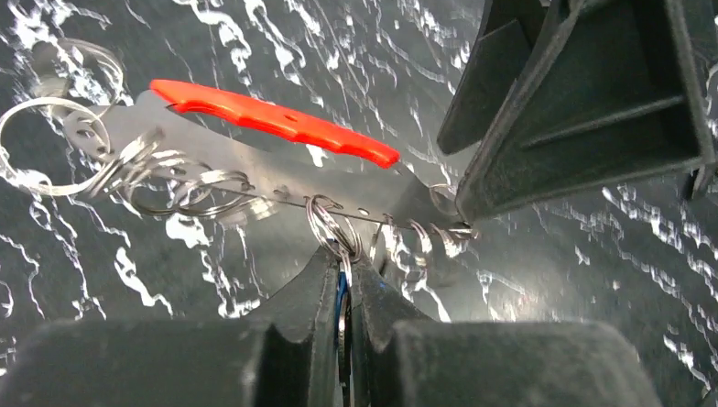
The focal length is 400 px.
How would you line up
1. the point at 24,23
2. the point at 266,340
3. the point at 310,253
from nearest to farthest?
the point at 266,340, the point at 310,253, the point at 24,23

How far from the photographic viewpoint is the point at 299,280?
0.335 feet

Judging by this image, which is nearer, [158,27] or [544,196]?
[544,196]

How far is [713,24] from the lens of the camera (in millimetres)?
135

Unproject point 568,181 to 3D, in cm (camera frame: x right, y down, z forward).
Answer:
(7.6, -0.8, 14.5)

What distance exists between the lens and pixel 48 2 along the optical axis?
14.93 inches

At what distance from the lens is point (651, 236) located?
1.158ft

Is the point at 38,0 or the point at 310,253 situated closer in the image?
the point at 310,253

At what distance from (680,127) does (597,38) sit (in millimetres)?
39

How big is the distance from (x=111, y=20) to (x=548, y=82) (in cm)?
41.7

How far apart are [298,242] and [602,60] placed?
0.801ft

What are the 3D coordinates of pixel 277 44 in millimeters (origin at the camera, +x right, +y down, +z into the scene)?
(-81, -156, 387)

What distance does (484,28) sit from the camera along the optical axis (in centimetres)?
21.1

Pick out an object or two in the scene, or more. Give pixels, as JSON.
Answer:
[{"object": "keyring", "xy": [337, 238]}]

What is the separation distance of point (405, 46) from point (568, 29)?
301 millimetres

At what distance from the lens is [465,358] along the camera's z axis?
0.032m

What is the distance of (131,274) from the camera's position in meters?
0.300

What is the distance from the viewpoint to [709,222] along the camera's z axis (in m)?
0.364
